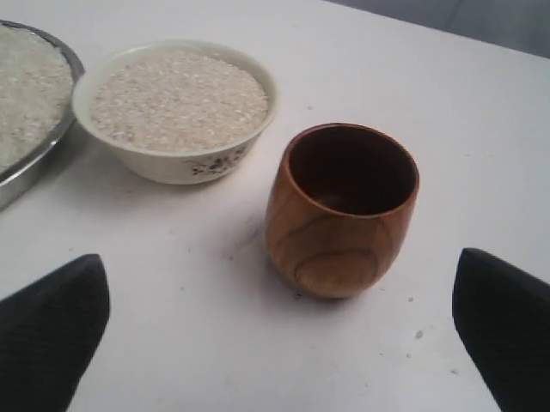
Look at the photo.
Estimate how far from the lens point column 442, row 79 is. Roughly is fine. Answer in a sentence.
Relative to the camera, point column 442, row 79 sits at a depth of 42 centimetres.
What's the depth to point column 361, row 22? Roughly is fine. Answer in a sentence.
From where the picture was taken, point column 361, row 22 is about 49 centimetres away.
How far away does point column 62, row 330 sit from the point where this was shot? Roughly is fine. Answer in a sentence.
The camera sees point column 62, row 330 at a depth of 8 centimetres.
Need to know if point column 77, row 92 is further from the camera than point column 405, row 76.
no
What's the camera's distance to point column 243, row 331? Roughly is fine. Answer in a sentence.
Seen from the camera, point column 243, row 331 lies at a depth of 22 centimetres.
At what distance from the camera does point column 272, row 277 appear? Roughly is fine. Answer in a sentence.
In this image, the depth of point column 272, row 277 is roughly 25 centimetres.
